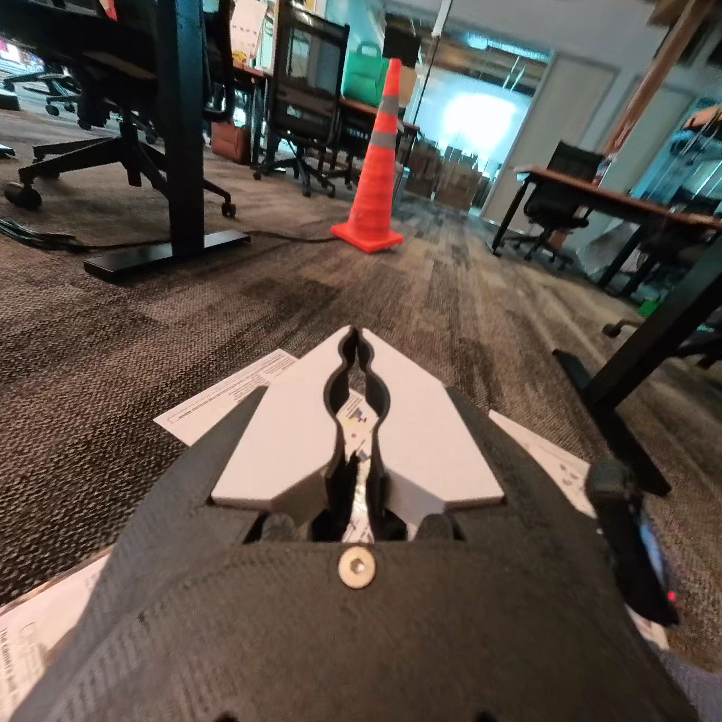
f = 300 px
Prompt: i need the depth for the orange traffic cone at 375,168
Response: ~139.3 cm

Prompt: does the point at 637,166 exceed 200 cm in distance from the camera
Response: Yes

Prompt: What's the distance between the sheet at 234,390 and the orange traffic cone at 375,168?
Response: ~130.6 cm

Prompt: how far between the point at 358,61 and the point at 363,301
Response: ~223.0 cm

